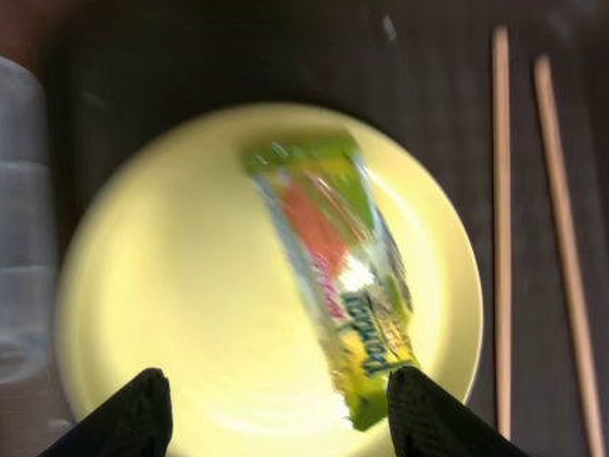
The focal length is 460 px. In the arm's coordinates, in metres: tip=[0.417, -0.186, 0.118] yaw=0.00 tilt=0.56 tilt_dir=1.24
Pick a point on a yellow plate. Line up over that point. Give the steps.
Yellow plate: pixel (179, 301)
Going straight down, the gripper lands at: (222, 321)
Error right in the image ≈ -0.019 m
Error up in the image ≈ 0.009 m
Image right, in the arm's axes = (cos(yaw), sin(yaw)) = (cos(0.00), sin(0.00)) = (1.000, 0.000)
Image up, in the arm's axes = (-sin(yaw), cos(yaw)) = (0.000, 1.000)
Move = error right * image right + error up * image up = -0.019 * (1.000, 0.000) + 0.009 * (0.000, 1.000) = (-0.019, 0.009) m
New position = tip + move = (0.417, -0.186) + (-0.019, 0.009) = (0.398, -0.177) m
Length of the move = sqrt((-0.019)^2 + 0.009^2) = 0.021 m
Lined up to begin with (within 0.02 m)? 0.021 >= 0.02, so no
